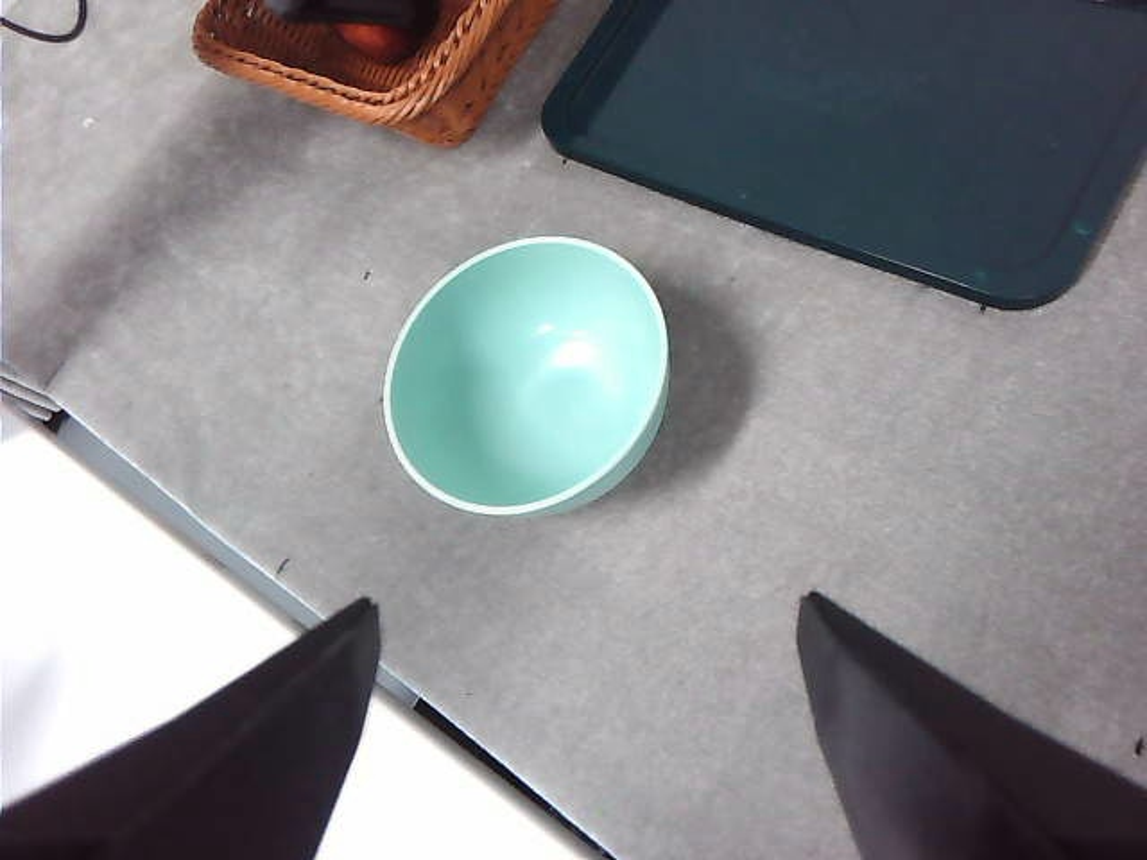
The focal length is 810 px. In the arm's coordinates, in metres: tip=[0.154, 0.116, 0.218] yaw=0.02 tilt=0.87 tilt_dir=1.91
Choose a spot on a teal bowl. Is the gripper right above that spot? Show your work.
Teal bowl: at (527, 371)
Spot straight below the gripper: (779, 733)
Error right in the picture ≈ -0.096 m
Error up in the picture ≈ 0.155 m
Picture right, in the arm's axes = (cos(yaw), sin(yaw)) = (cos(0.02), sin(0.02)) = (1.000, 0.020)
Picture up, in the arm's axes = (-sin(yaw), cos(yaw)) = (-0.020, 1.000)
Move = error right × picture right + error up × picture up = -0.096 × (1.000, 0.020) + 0.155 × (-0.020, 1.000) = (-0.099, 0.153) m
New position = tip + move = (0.154, 0.116) + (-0.099, 0.153) = (0.055, 0.269) m
Length of the move = √((-0.099)² + 0.153²) = 0.182 m
Lined up (within 0.02 m)? 0.182 ≥ 0.02, so no
